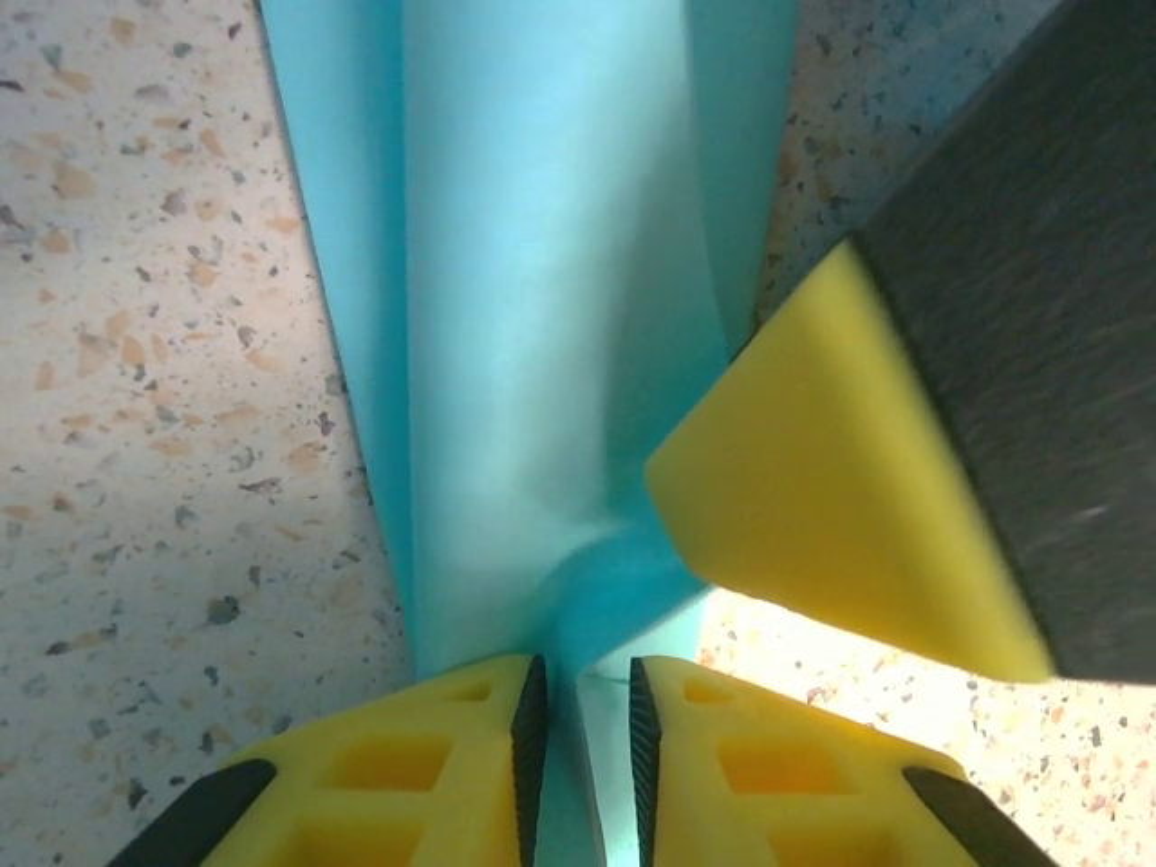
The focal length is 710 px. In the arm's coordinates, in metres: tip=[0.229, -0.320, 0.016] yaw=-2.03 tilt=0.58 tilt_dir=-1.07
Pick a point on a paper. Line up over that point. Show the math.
Paper: pixel (544, 271)
Where the gripper would land: (582, 685)
Gap right in the image ~ -0.006 m
Gap up in the image ~ 0.055 m
Image right, in the arm's axes = (cos(yaw), sin(yaw)) = (cos(-2.03), sin(-2.03)) = (-0.443, -0.896)
Image up, in the arm's axes = (-sin(yaw), cos(yaw)) = (0.896, -0.443)
Move = gap right * image right + gap up * image up = -0.006 * (-0.443, -0.896) + 0.055 * (0.896, -0.443) = (0.052, -0.019) m
Target = tip + move = (0.229, -0.320) + (0.052, -0.019) = (0.281, -0.339) m
Length of the move = sqrt(0.052**2 + (-0.019)**2) = 0.055 m
Lined up already (within 0.02 m)? 0.055 >= 0.02, so no
